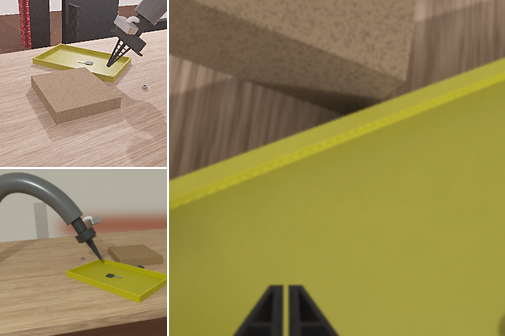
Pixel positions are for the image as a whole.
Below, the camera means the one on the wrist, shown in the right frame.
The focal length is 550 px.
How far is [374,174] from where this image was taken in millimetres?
188

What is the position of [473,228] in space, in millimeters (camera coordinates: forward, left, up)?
(198, -48, -22)

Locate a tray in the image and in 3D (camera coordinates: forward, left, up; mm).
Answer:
(498, 237), at (201, -58, -25)

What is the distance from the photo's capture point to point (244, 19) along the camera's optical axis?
0.15 meters

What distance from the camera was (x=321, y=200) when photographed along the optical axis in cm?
17.7

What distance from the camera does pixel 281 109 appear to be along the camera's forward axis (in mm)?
184

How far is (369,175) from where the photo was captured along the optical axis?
0.613 feet

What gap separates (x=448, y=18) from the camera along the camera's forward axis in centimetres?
22.5

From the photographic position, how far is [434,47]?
8.58 inches

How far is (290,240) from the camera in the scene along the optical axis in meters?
0.17

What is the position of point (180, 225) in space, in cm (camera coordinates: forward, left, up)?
(15.6, 4.6, -1.7)
